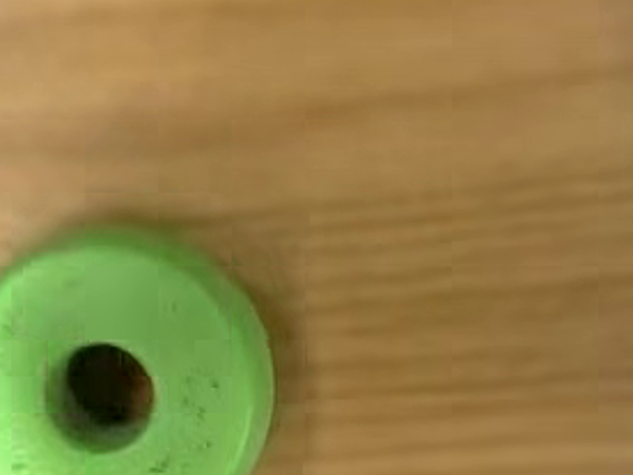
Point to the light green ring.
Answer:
(12,425)

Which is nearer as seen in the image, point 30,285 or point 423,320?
point 30,285

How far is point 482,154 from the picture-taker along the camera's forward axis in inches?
6.33

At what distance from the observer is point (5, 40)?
0.15 meters

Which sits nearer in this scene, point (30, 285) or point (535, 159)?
point (30, 285)

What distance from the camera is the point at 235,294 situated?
0.485 ft

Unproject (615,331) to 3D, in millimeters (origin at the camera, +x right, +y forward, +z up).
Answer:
(50, 164, -16)

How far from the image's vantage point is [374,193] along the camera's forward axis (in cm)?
16.0

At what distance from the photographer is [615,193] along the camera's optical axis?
163 millimetres

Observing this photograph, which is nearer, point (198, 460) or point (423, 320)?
point (198, 460)

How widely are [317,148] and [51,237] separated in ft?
0.16

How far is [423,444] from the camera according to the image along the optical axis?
163mm

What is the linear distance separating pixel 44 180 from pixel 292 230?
0.148 feet

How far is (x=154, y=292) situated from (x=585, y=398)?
0.255 ft

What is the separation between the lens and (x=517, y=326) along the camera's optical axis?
0.534ft

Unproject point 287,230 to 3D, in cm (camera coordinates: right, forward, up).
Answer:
(-0.5, 15.9, 0.1)

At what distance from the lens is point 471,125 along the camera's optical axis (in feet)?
0.53

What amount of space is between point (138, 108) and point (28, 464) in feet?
0.21
